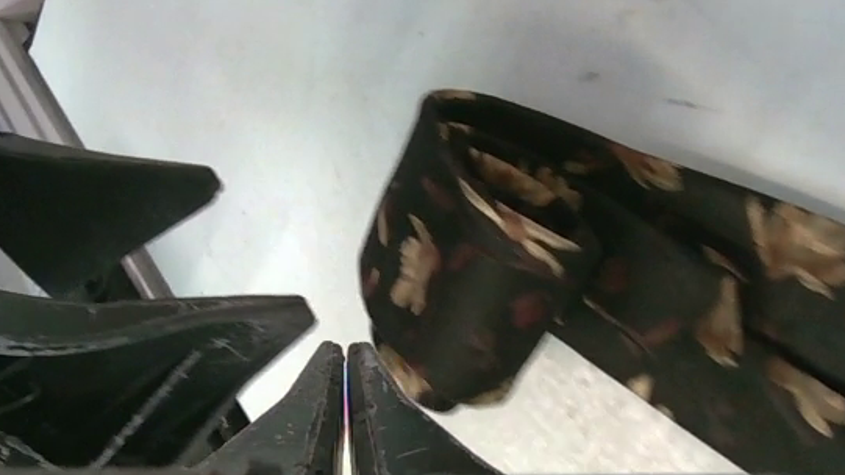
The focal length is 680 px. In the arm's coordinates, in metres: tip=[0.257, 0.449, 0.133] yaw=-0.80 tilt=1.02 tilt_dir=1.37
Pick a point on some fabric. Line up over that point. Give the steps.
Fabric: at (747, 310)
Going straight down, the gripper lands at: (478, 319)
Offset right in the image ≈ 0.054 m
Offset up in the image ≈ 0.000 m
Image right, in the arm's axes = (cos(yaw), sin(yaw)) = (cos(-0.80), sin(-0.80)) = (0.697, -0.717)
Image up, in the arm's axes = (-sin(yaw), cos(yaw)) = (0.717, 0.697)
Move = offset right × image right + offset up × image up = 0.054 × (0.697, -0.717) + 0.000 × (0.717, 0.697) = (0.038, -0.039) m
Goal = tip + move = (0.257, 0.449) + (0.038, -0.039) = (0.295, 0.410) m
Length of the move = √(0.038² + (-0.039)²) = 0.054 m
Lined up already (within 0.02 m)? 0.054 ≥ 0.02, so no
